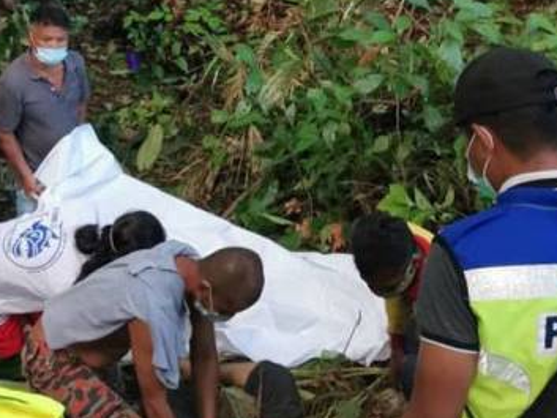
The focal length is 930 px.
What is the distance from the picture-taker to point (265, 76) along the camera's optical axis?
481 centimetres

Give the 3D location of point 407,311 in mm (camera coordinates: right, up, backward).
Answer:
(425, -337, -3072)

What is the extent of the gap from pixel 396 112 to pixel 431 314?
2.73 metres

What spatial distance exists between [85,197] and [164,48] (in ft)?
9.02

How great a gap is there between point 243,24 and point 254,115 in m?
2.11

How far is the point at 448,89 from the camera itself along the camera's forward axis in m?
4.18

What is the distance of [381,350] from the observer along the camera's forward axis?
3.50 m

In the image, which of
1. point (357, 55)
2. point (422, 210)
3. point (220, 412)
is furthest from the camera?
point (357, 55)

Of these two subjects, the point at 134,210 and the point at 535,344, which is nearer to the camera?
the point at 535,344

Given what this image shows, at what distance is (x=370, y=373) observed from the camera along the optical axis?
3445 millimetres

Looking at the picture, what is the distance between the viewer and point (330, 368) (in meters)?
3.48

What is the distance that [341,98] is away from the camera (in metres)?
4.26

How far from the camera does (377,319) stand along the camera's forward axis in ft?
11.9

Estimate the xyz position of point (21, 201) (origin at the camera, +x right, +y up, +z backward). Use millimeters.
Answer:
(-1114, 35, -4020)

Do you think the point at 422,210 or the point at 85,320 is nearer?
the point at 85,320

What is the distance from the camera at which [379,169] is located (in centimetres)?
425

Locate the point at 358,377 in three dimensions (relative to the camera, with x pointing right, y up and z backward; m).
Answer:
(0.30, -0.63, -3.46)

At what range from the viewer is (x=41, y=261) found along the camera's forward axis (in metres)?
3.38

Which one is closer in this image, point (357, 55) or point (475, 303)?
point (475, 303)

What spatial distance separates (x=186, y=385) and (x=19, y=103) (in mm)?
1513

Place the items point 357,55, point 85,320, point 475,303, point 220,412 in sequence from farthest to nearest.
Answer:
1. point 357,55
2. point 220,412
3. point 85,320
4. point 475,303

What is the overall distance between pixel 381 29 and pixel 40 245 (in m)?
1.86

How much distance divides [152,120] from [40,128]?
58.1 inches
